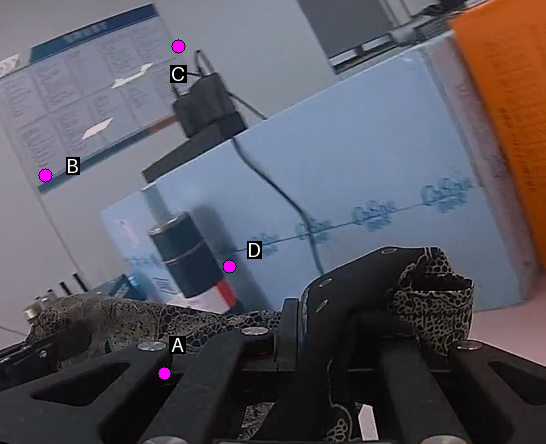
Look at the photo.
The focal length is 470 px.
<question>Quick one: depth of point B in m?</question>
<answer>2.44</answer>
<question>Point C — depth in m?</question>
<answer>2.92</answer>
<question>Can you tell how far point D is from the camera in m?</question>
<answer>0.66</answer>
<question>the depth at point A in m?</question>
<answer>0.08</answer>
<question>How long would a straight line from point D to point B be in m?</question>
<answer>2.18</answer>
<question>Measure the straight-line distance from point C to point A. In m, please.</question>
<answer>3.13</answer>
